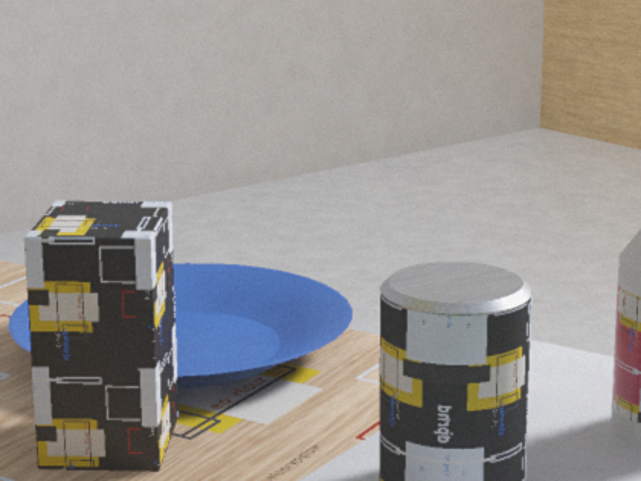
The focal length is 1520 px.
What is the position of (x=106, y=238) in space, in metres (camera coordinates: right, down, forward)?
(-0.107, -0.001, 0.762)

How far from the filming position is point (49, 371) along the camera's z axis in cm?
78.4

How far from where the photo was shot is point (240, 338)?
98.0cm

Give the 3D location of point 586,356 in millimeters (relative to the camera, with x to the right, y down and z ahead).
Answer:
(167, 73, 956)

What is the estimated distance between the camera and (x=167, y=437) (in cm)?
82.2

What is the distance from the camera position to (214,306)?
3.391 ft

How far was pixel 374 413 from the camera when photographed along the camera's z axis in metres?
0.872

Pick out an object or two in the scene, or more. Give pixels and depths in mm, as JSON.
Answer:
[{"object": "box", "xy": [103, 335], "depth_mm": 777}, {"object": "can", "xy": [454, 387], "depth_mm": 723}]

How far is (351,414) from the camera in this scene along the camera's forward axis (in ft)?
2.853

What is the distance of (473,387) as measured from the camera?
2.373 feet

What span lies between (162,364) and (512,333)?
192 mm

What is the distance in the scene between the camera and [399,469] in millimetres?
749
